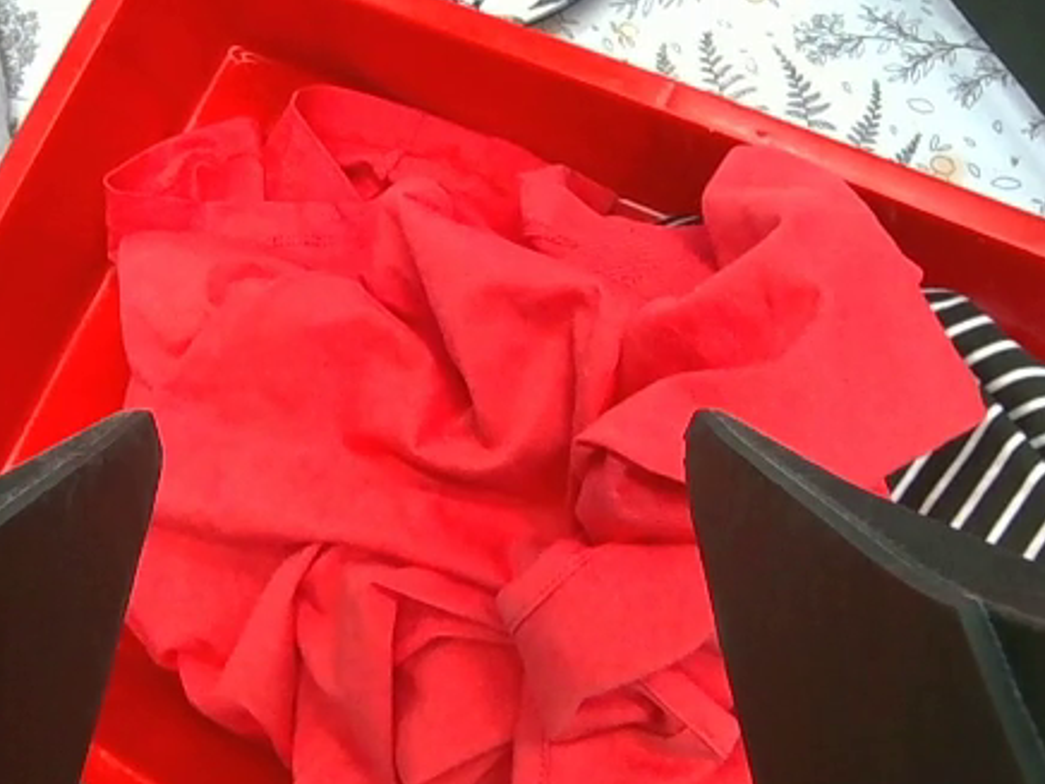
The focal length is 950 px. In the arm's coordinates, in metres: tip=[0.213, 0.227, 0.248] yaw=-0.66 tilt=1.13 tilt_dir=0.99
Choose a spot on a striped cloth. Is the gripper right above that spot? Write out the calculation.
Striped cloth: at (1003, 447)
Spot straight below the gripper: (501, 491)
Error right in the picture: about 0.137 m
Error up in the picture: about 0.010 m
Picture right, in the arm's axes = (cos(yaw), sin(yaw)) = (cos(-0.66), sin(-0.66)) = (0.790, -0.613)
Picture up, in the arm's axes = (-sin(yaw), cos(yaw)) = (0.613, 0.790)
Move = error right * picture right + error up * picture up = 0.137 * (0.790, -0.613) + 0.010 * (0.613, 0.790) = (0.114, -0.076) m
New position = tip + move = (0.213, 0.227) + (0.114, -0.076) = (0.327, 0.151) m
Distance to move = sqrt(0.114^2 + (-0.076)^2) = 0.137 m
Lined up (within 0.02 m)? 0.137 >= 0.02, so no
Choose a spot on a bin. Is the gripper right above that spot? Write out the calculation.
Bin: at (92, 39)
Spot straight below the gripper: (501, 491)
Error right in the picture: about -0.155 m
Error up in the picture: about 0.172 m
Picture right, in the arm's axes = (cos(yaw), sin(yaw)) = (cos(-0.66), sin(-0.66)) = (0.790, -0.613)
Picture up, in the arm's axes = (-sin(yaw), cos(yaw)) = (0.613, 0.790)
Move = error right * picture right + error up * picture up = -0.155 * (0.790, -0.613) + 0.172 * (0.613, 0.790) = (-0.017, 0.231) m
New position = tip + move = (0.213, 0.227) + (-0.017, 0.231) = (0.196, 0.458) m
Distance to move = sqrt((-0.017)^2 + 0.231^2) = 0.232 m
Lined up (within 0.02 m)? 0.232 >= 0.02, so no
